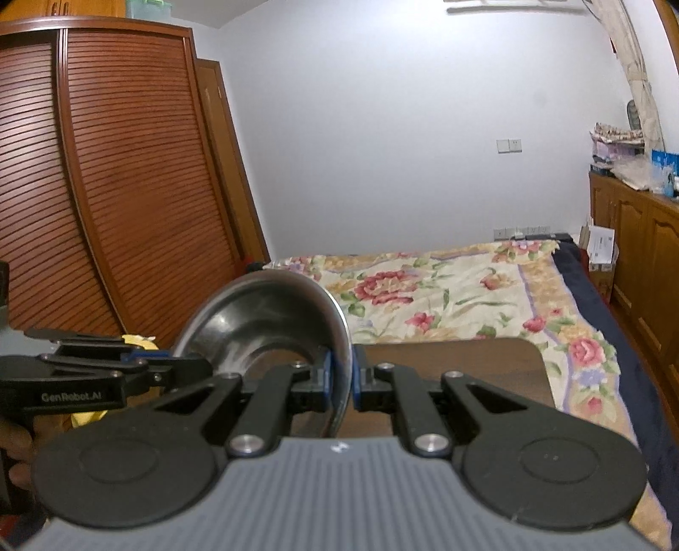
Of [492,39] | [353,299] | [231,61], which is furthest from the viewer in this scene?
[231,61]

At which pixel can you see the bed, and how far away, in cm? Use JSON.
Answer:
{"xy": [445, 288], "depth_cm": 112.1}

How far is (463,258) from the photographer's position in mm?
1306

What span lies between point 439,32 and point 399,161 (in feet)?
3.235

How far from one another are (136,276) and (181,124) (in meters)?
0.702

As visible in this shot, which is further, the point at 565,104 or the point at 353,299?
the point at 565,104

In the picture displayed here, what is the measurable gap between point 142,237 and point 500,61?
2.197 meters

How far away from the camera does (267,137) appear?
2.193 m

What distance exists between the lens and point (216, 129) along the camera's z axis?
2.027 meters

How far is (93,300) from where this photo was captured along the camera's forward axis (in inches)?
31.54

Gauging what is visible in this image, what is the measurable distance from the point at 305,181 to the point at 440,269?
1376mm

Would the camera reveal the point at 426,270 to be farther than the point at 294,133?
No

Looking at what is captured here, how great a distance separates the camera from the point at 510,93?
1.542 meters

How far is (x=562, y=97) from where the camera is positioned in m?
1.406

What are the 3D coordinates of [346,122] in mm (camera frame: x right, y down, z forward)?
(29, -1070, 1974)

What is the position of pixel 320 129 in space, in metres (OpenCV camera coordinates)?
(-0.153, -1.053, 2.051)

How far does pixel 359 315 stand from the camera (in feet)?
3.588

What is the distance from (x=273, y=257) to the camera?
8.520 feet
